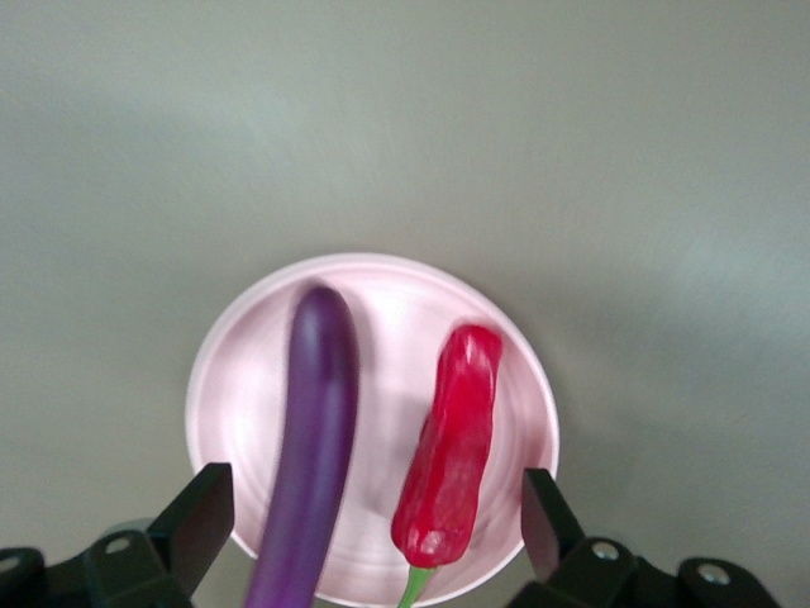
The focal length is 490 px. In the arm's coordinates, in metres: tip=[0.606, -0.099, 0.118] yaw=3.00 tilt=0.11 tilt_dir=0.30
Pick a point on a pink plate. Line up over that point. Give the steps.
Pink plate: at (406, 304)
Spot straight below the gripper: (411, 392)
Gap right in the image ≈ -0.001 m
Gap up in the image ≈ 0.051 m
Image right, in the arm's axes = (cos(yaw), sin(yaw)) = (cos(3.00), sin(3.00)) = (-0.990, 0.141)
Image up, in the arm's axes = (-sin(yaw), cos(yaw)) = (-0.141, -0.990)
Move = gap right × image right + gap up × image up = -0.001 × (-0.990, 0.141) + 0.051 × (-0.141, -0.990) = (-0.006, -0.051) m
Target = tip + move = (0.606, -0.099) + (-0.006, -0.051) = (0.600, -0.150) m
Distance to move = √((-0.006)² + (-0.051)²) = 0.051 m
Lined up before the move (within 0.02 m)? 0.051 ≥ 0.02, so no
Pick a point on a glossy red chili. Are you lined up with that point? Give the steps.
Glossy red chili: at (434, 518)
Spot straight below the gripper: (411, 392)
Gap right in the image ≈ 0.015 m
Gap up in the image ≈ -0.048 m
Image right, in the arm's axes = (cos(yaw), sin(yaw)) = (cos(3.00), sin(3.00)) = (-0.990, 0.141)
Image up, in the arm's axes = (-sin(yaw), cos(yaw)) = (-0.141, -0.990)
Move = gap right × image right + gap up × image up = 0.015 × (-0.990, 0.141) + (-0.048) × (-0.141, -0.990) = (-0.008, 0.050) m
Target = tip + move = (0.606, -0.099) + (-0.008, 0.050) = (0.598, -0.049) m
Distance to move = √((-0.008)² + 0.050²) = 0.051 m
Lined up (within 0.02 m)? 0.051 ≥ 0.02, so no
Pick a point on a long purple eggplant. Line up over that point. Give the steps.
Long purple eggplant: at (324, 367)
Spot straight below the gripper: (411, 392)
Gap right in the image ≈ -0.037 m
Gap up in the image ≈ 0.026 m
Image right, in the arm's axes = (cos(yaw), sin(yaw)) = (cos(3.00), sin(3.00)) = (-0.990, 0.141)
Image up, in the arm's axes = (-sin(yaw), cos(yaw)) = (-0.141, -0.990)
Move = gap right × image right + gap up × image up = -0.037 × (-0.990, 0.141) + 0.026 × (-0.141, -0.990) = (0.033, -0.031) m
Target = tip + move = (0.606, -0.099) + (0.033, -0.031) = (0.639, -0.130) m
Distance to move = √(0.033² + (-0.031)²) = 0.045 m
Lined up before the move (within 0.02 m)? 0.045 ≥ 0.02, so no
